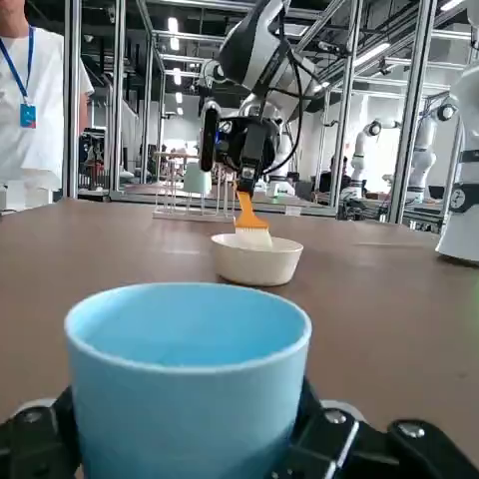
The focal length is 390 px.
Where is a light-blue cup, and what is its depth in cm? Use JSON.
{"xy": [188, 371], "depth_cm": 8.4}
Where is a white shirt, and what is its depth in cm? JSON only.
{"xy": [3, 152], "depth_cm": 151.5}
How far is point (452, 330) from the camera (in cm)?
37.0
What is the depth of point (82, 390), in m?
0.096
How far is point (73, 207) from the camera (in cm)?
115.5
